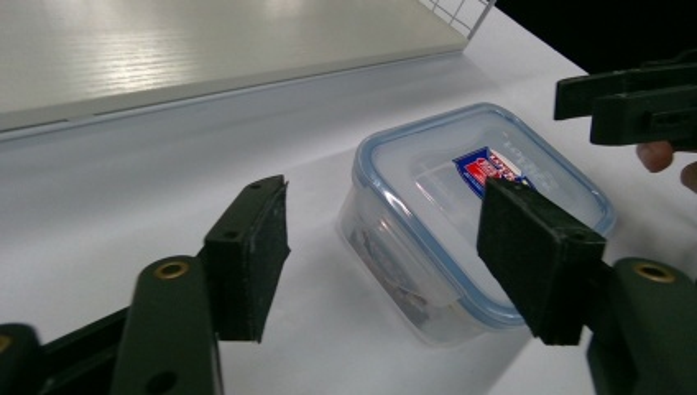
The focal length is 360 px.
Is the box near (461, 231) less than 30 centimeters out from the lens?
Yes

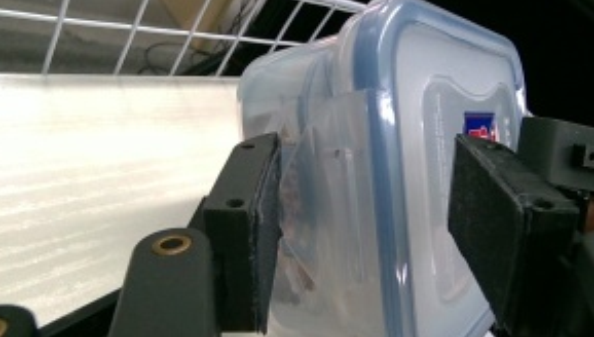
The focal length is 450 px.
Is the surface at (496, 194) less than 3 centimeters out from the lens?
No

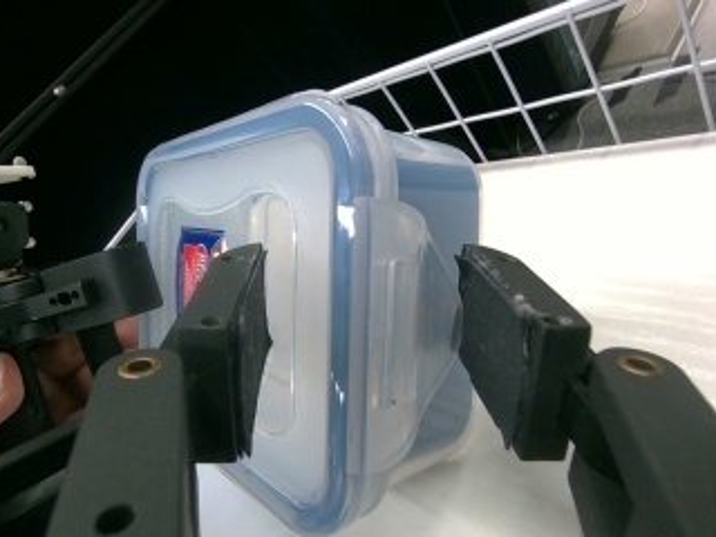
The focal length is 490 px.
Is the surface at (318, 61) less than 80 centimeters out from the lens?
No

